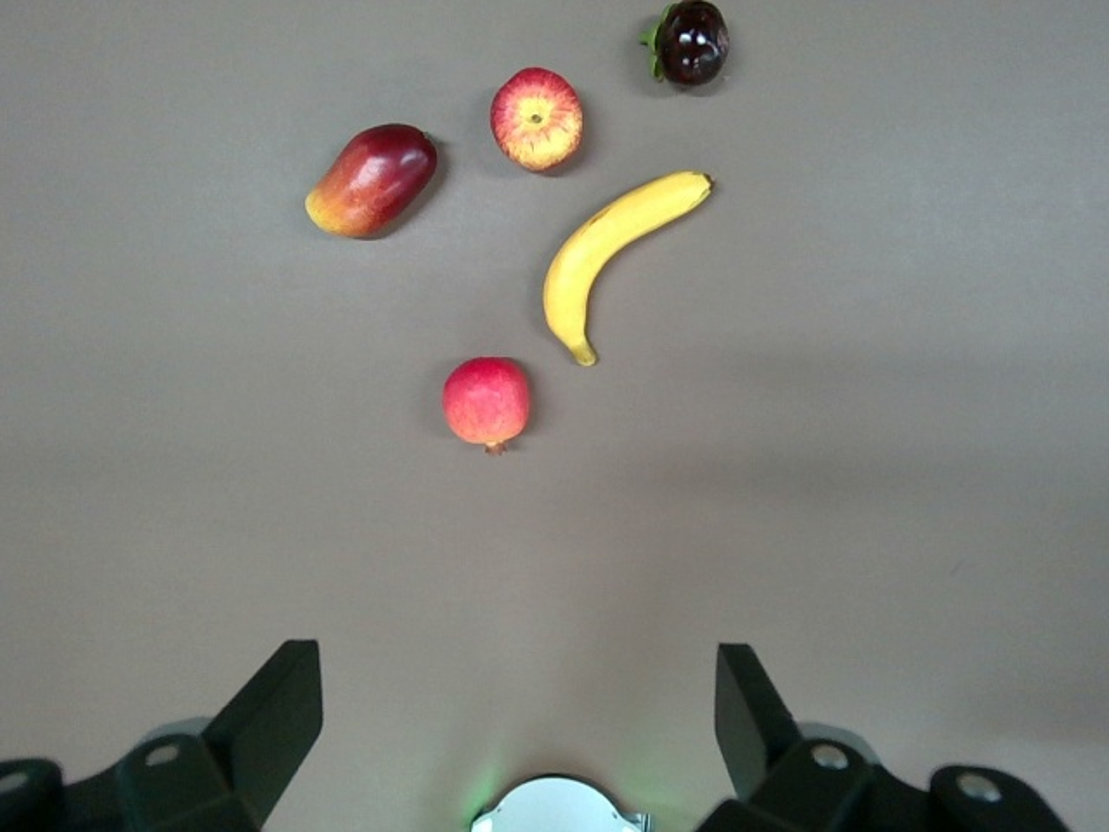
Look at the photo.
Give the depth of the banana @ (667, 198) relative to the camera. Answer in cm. About 55.4 cm
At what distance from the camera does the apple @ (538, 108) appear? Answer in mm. About 519 mm
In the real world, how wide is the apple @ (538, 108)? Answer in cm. About 7.3 cm
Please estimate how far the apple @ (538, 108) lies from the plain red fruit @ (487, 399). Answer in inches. About 9.2 in
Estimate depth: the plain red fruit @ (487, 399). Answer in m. About 0.573 m
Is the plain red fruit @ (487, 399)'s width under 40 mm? No
